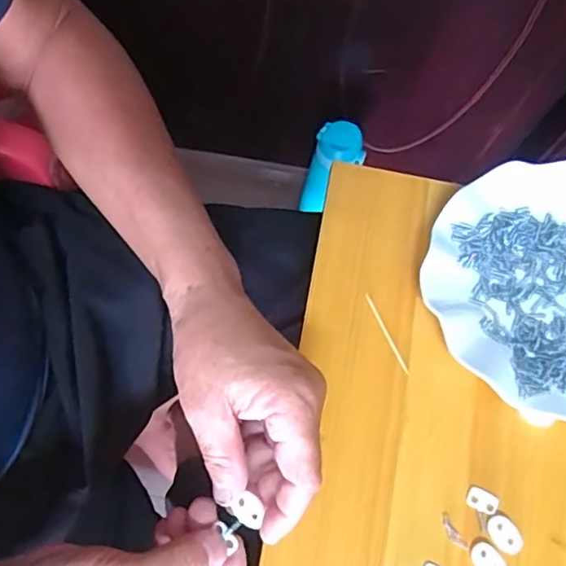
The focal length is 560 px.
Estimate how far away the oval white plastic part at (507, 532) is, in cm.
35.1
